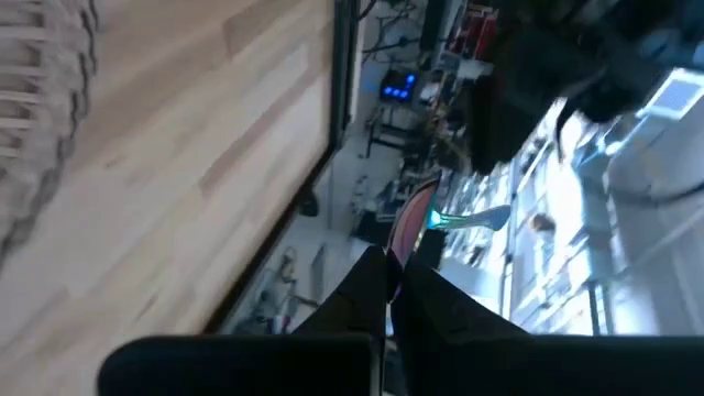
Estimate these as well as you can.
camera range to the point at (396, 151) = 612.0 centimetres.
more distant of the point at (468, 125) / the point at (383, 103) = The point at (383, 103).
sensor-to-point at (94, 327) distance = 29.7 centimetres.
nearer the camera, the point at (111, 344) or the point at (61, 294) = The point at (61, 294).
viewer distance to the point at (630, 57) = 21.2 centimetres.
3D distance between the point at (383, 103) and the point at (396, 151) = 82.2 centimetres.
